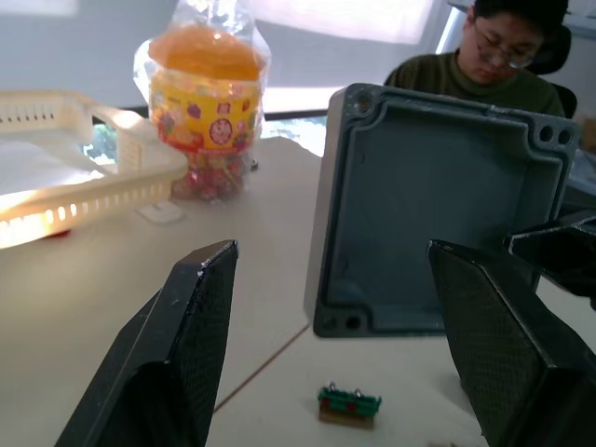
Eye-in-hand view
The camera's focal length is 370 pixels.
> How far into the scene is the lid @ (439, 204), counting from the camera in mm? Roughly is fine. Reply in plain English.
The z-distance from the camera to the lid @ (439, 204) is 119 mm.
> From this vantage point, how far off is the surface at (429, 70) in mm? Roughly is fine. Reply in plain English.
The distance from the camera to the surface at (429, 70) is 947 mm.
> How much further away from here is the surface at (554, 36) than the surface at (364, 254) in mm? Roughly is fine. Reply in plain English.
Relative to the surface at (364, 254), the surface at (554, 36) is further back by 743 mm.
> What's the depth to the surface at (46, 157) in mm? Roughly is fine. Reply in plain English.
The picture puts the surface at (46, 157) at a depth of 454 mm.
> Please report the distance between the lens and the surface at (214, 181). (in mm) Roughly is fine. Reply in plain English.
The surface at (214, 181) lies at roughly 502 mm from the camera.
> How far is the surface at (348, 113) from where the picture was taken in mm? Roughly is fine. Reply in plain English.
The surface at (348, 113) appears at a camera distance of 100 mm.
> What's the 3D distance the surface at (46, 157) to the lid @ (439, 204) in mm? Roughly is fine. Reply in plain English.
The Euclidean distance from the surface at (46, 157) to the lid @ (439, 204) measures 498 mm.
